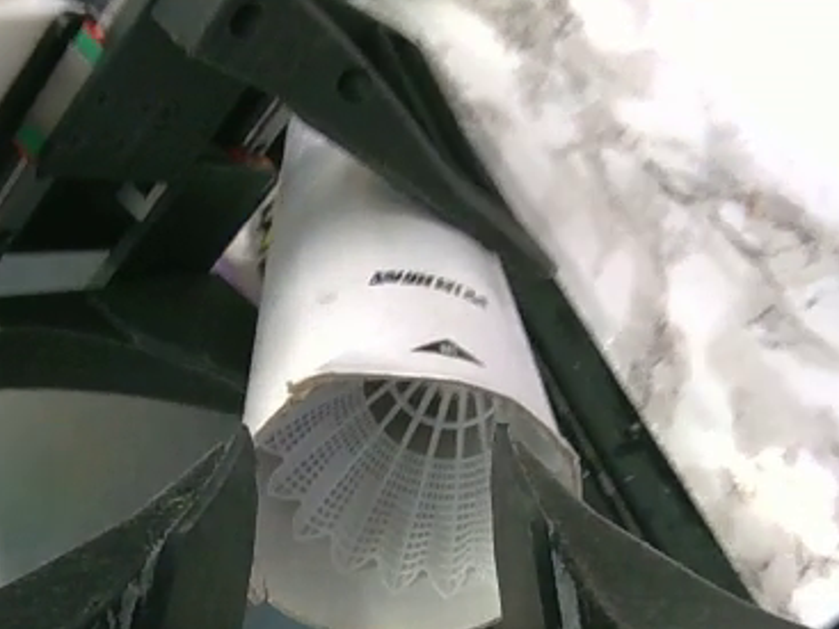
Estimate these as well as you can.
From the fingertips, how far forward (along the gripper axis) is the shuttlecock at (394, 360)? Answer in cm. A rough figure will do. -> Approximately 2 cm.
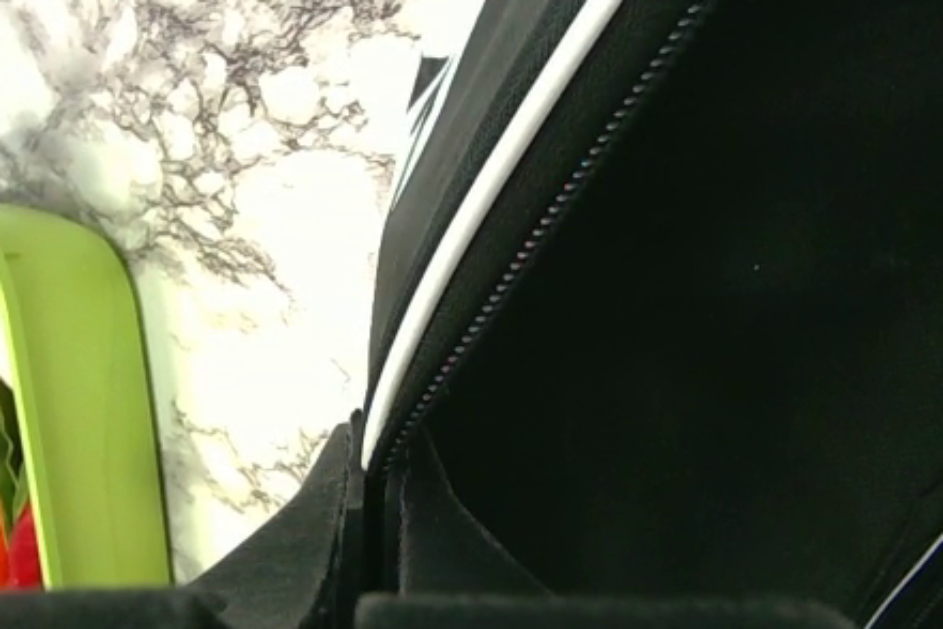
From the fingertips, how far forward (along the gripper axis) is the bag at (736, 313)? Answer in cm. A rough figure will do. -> Approximately 6 cm.
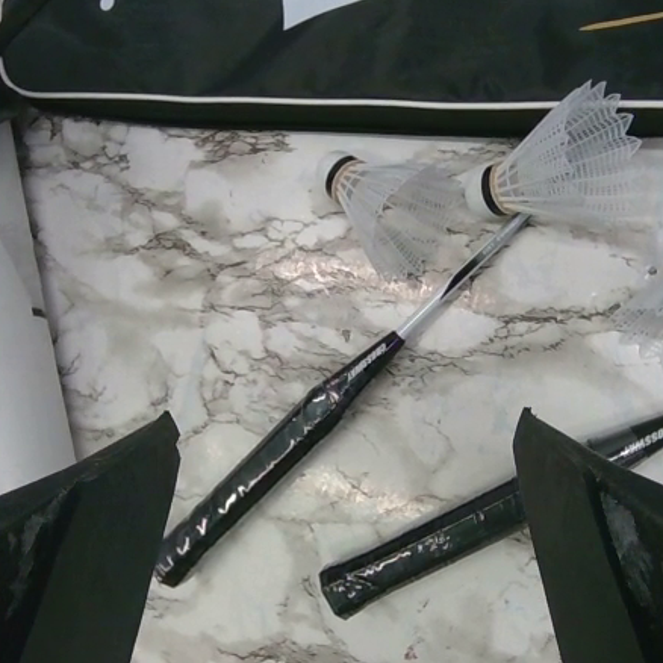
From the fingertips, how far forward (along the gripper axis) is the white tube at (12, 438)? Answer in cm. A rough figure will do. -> Approximately 11 cm.
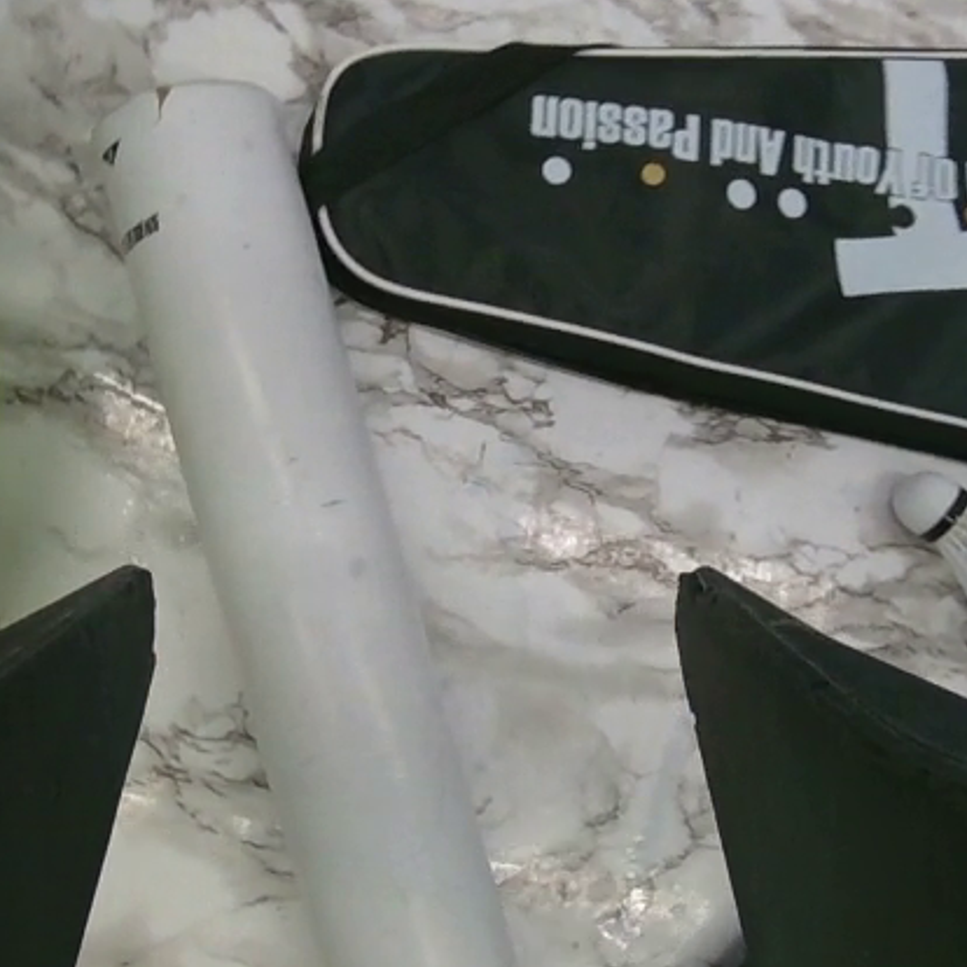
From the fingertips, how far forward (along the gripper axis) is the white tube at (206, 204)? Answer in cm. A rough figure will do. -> Approximately 17 cm.
